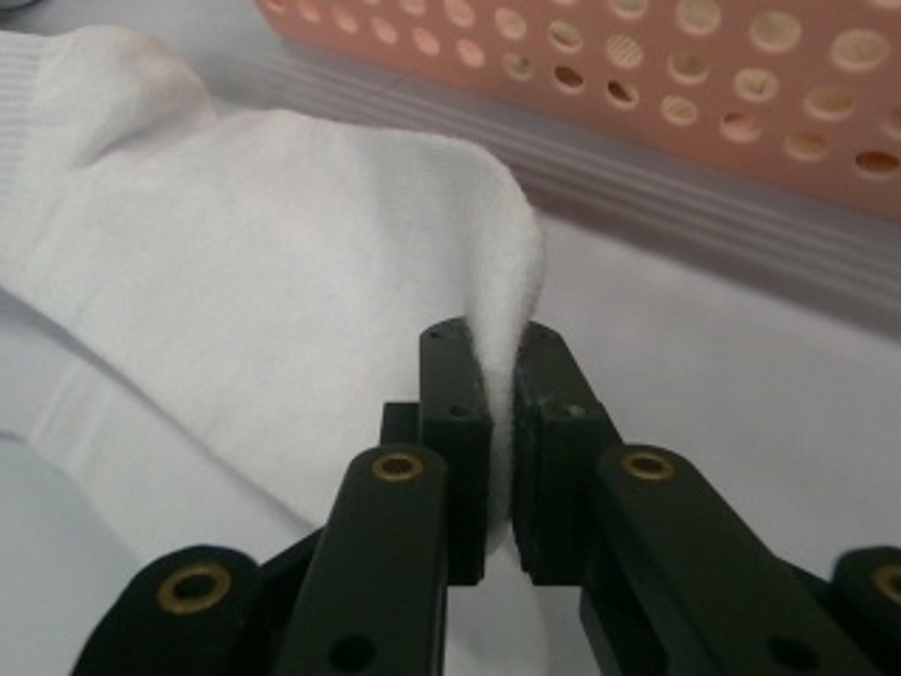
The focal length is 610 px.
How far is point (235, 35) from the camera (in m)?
0.231
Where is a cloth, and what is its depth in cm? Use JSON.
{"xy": [232, 257], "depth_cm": 16.2}
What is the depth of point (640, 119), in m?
0.164
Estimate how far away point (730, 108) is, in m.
0.144
